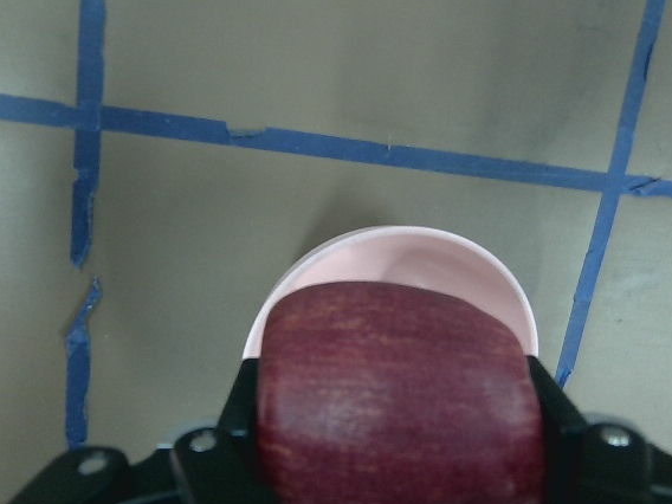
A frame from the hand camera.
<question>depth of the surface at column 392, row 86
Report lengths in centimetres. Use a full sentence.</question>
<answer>The range from the camera to the surface at column 392, row 86 is 24.0 centimetres.</answer>
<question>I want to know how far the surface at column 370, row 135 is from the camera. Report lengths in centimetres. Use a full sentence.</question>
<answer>Relative to the camera, the surface at column 370, row 135 sits at a depth of 24.4 centimetres.</answer>
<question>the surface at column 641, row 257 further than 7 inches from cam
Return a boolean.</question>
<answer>true</answer>
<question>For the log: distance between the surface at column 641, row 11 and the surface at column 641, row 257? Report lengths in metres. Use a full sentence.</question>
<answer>A string stretched from the surface at column 641, row 11 to the surface at column 641, row 257 would measure 0.120 metres.</answer>
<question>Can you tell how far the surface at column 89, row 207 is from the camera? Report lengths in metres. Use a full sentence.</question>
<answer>The camera is separated from the surface at column 89, row 207 by 0.232 metres.</answer>
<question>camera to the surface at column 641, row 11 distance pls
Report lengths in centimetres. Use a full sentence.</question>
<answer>The surface at column 641, row 11 is at a depth of 25.0 centimetres.</answer>
